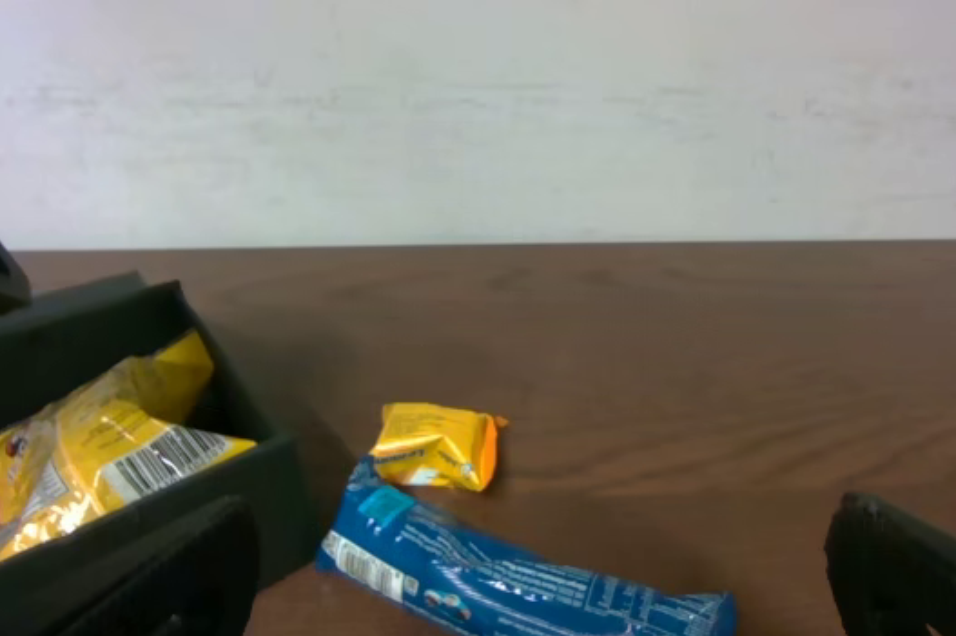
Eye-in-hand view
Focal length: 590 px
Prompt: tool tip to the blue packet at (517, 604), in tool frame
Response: 0.8 centimeters to the left, 11.8 centimeters down and 8.6 centimeters forward.

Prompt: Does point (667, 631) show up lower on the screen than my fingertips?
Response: Yes.

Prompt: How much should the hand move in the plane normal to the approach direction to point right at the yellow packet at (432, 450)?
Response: 5.7 centimeters to the left and 11.7 centimeters down.

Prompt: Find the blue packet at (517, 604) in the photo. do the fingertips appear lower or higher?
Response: Higher.

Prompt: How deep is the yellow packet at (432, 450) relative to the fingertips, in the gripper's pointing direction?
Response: 18.0 centimeters.

